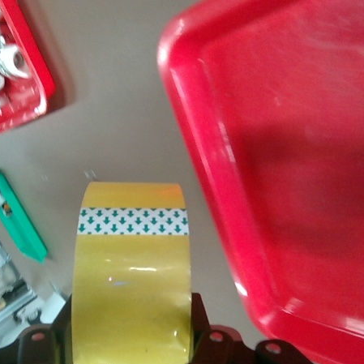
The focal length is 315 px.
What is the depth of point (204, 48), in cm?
25.0
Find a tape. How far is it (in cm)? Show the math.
Position in the image: (131, 243)
Edge pixels: (73, 285), (190, 285)
Size in pixels = 190 - 73 = 117 px
Actual size ≈ 5.0 cm
Distance = focal length * actual size / size in pixels = 315 * 5.0 / 117 = 13.5 cm
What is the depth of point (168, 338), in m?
0.130
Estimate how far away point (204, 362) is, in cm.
9.7
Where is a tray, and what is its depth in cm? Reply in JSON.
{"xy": [319, 203], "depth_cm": 25.3}
